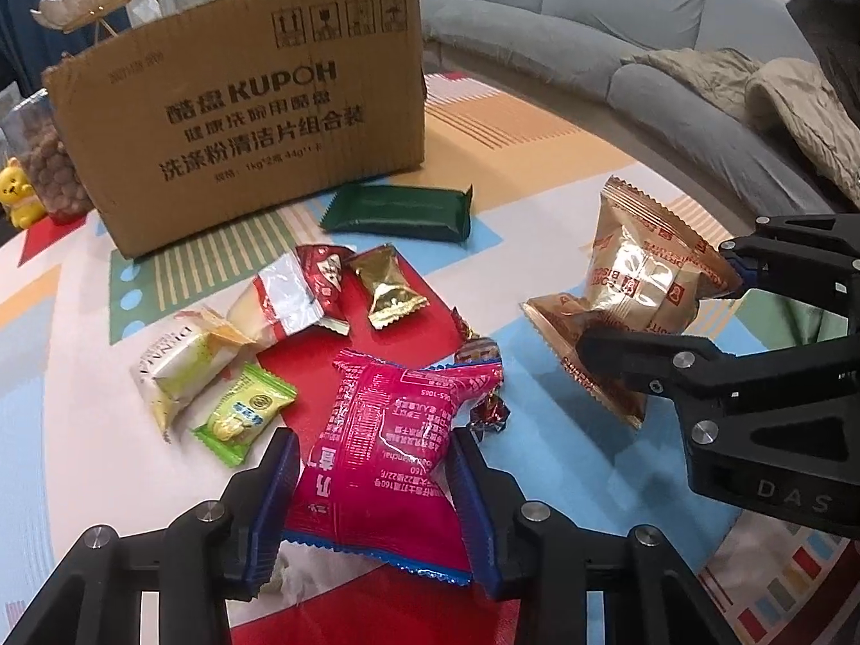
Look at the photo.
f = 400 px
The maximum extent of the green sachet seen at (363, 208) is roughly 0.090m.
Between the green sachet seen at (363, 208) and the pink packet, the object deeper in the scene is the green sachet.
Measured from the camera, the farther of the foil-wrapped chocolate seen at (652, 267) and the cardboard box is the cardboard box.
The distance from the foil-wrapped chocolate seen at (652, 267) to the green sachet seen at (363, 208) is 0.175m.
